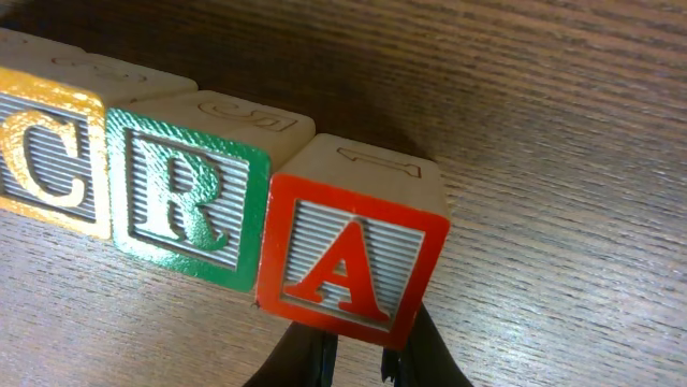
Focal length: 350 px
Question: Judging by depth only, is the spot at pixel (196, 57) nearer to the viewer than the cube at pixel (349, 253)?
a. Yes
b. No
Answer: b. No

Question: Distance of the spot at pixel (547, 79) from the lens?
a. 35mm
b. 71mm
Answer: b. 71mm

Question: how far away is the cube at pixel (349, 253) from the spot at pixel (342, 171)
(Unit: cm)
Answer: 1.4cm.

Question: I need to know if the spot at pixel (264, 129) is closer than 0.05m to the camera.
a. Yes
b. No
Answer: b. No

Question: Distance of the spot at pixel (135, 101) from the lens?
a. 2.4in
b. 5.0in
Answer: a. 2.4in

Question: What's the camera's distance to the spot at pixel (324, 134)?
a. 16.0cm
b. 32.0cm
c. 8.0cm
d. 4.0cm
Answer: c. 8.0cm

